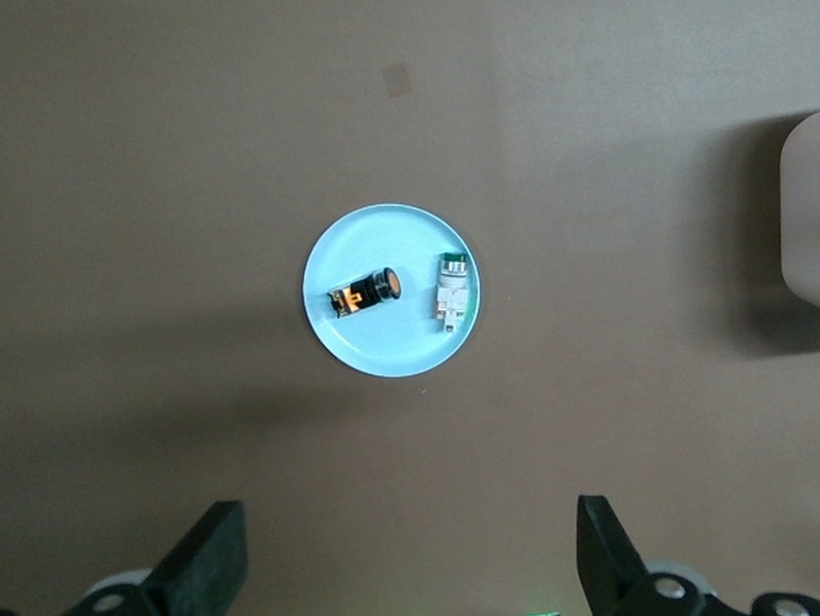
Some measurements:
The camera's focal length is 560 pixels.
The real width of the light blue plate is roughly 18.6 cm.
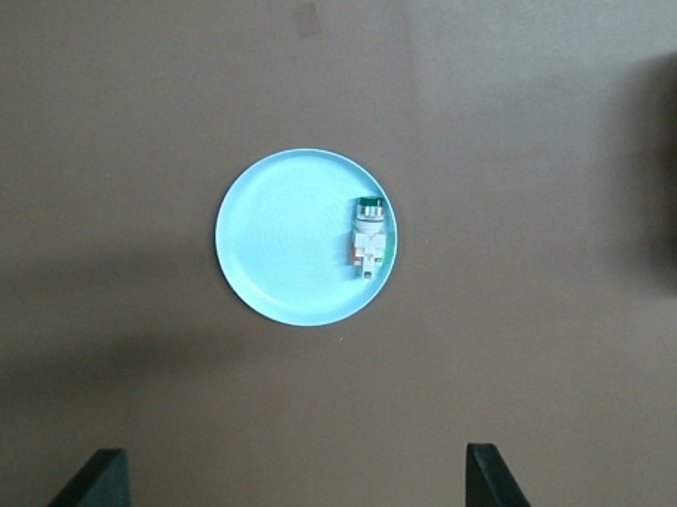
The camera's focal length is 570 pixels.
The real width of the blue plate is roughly 18.5 cm.
